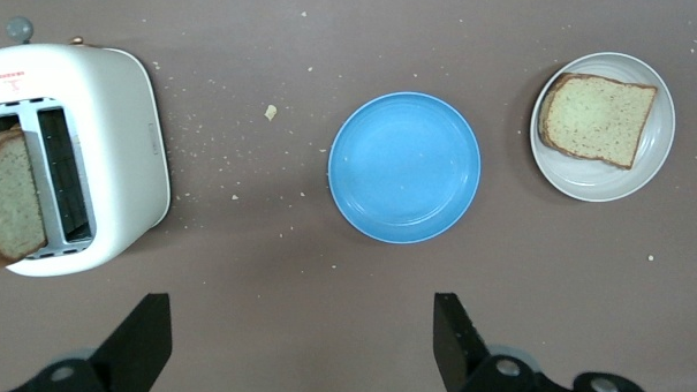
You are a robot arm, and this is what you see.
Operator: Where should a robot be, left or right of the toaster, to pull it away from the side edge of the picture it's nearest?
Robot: right
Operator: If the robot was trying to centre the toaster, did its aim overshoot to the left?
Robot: no
